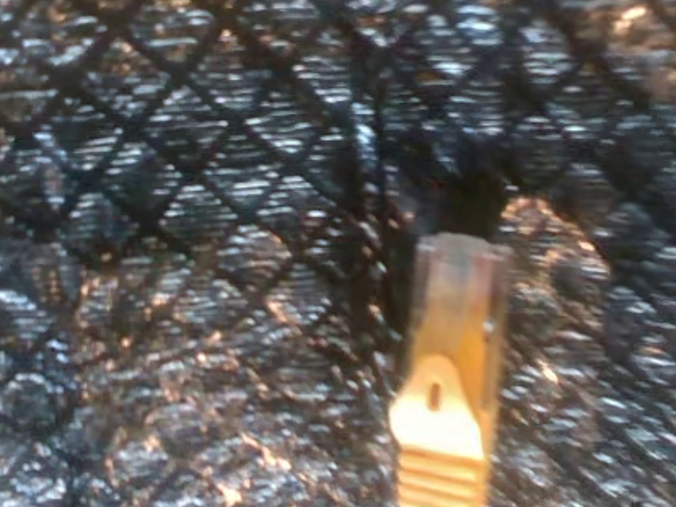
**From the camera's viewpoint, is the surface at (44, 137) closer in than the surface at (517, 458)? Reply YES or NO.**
YES.

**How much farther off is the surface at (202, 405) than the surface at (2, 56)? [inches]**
About 0.9 inches.

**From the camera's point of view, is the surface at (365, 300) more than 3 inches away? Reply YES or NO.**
YES.

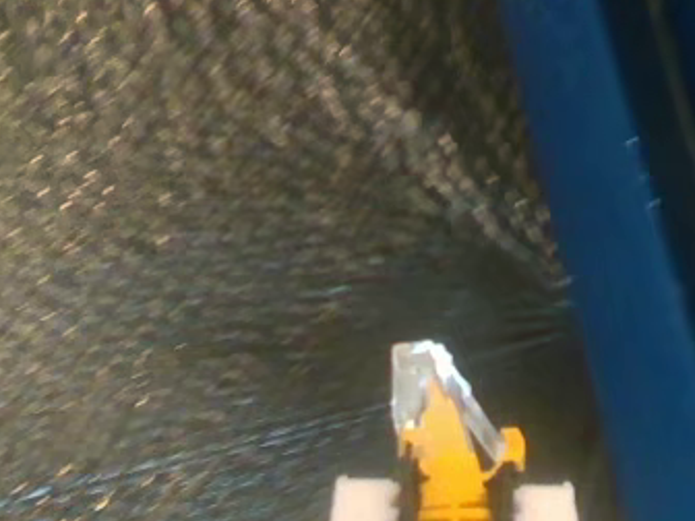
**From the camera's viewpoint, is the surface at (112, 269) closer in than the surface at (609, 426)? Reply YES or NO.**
YES.

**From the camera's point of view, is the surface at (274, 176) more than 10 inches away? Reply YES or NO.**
YES.

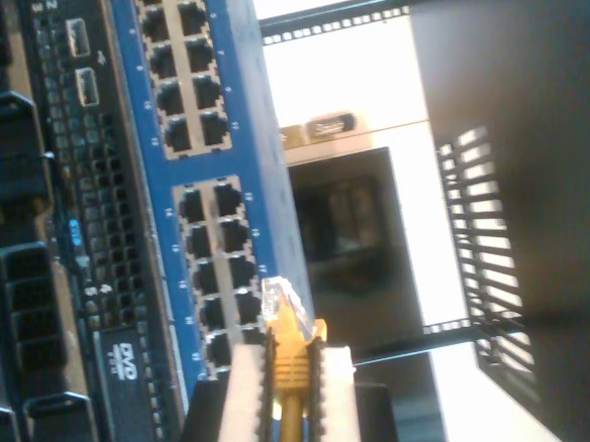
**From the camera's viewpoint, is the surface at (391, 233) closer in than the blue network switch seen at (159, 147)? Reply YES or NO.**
NO.

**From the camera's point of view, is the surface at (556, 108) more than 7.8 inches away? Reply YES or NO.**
YES.

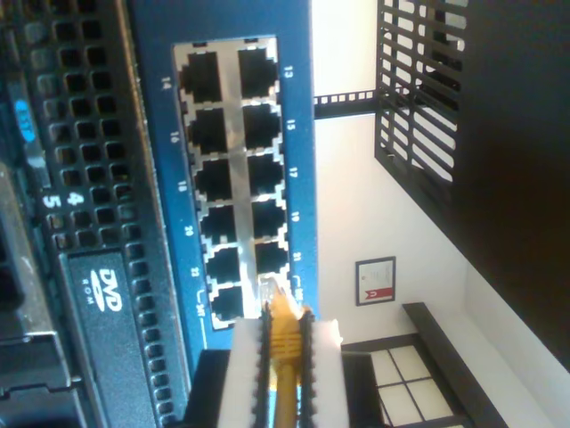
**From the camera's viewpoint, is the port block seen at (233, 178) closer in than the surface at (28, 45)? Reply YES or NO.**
NO.

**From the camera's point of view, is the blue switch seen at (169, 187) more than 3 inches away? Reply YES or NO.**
YES.

